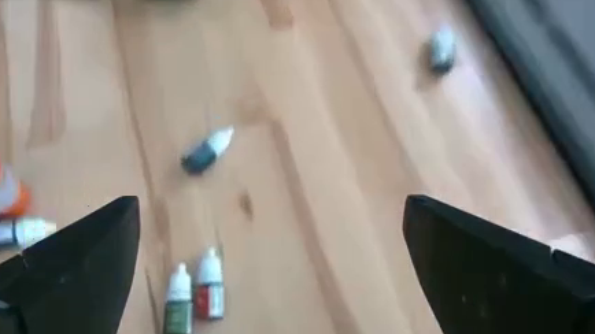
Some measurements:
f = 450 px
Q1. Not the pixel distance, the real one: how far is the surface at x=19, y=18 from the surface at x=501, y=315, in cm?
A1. ~44.4 centimetres

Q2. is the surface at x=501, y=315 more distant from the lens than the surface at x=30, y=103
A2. no

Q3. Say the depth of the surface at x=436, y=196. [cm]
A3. ~38.6 centimetres

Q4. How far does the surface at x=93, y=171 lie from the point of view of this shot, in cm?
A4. ~33.6 centimetres

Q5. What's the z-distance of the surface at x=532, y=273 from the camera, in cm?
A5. ~7.6 centimetres

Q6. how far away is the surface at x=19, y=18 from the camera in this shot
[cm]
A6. ~37.7 centimetres

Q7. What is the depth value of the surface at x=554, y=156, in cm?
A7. ~42.4 centimetres

